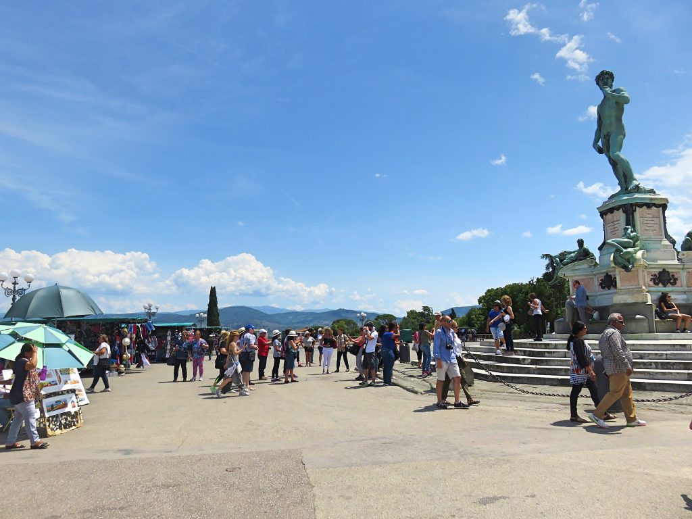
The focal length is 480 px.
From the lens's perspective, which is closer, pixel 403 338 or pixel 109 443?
pixel 109 443

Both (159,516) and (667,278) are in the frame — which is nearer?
(159,516)

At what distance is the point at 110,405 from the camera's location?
10.6 m

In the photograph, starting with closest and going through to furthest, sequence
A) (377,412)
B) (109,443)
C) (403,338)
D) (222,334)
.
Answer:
(109,443), (377,412), (222,334), (403,338)

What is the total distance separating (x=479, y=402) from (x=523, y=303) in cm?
4524

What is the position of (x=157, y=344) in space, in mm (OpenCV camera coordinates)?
(-10328, 4674, 26000)

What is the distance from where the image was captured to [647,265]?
1468cm

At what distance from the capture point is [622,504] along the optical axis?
401 centimetres

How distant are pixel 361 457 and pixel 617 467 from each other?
9.01 feet

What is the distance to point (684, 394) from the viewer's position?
868 centimetres

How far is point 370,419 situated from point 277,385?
6132 millimetres

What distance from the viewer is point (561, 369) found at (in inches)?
439

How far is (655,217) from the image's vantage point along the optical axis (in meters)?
15.9

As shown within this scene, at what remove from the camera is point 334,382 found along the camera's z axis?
14.0 metres

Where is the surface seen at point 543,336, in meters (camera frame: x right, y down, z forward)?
(6.30, 2.44, 15.16)

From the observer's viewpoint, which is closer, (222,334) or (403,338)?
(222,334)

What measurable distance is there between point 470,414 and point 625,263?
934cm

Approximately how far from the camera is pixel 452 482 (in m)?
4.65

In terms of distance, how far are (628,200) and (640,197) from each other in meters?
0.40

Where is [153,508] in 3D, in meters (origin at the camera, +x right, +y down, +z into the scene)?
(-1.71, 2.21, 4.21)

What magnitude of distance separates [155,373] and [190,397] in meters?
8.22

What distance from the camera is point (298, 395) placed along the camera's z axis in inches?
444

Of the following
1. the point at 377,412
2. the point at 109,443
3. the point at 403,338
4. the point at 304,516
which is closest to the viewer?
the point at 304,516
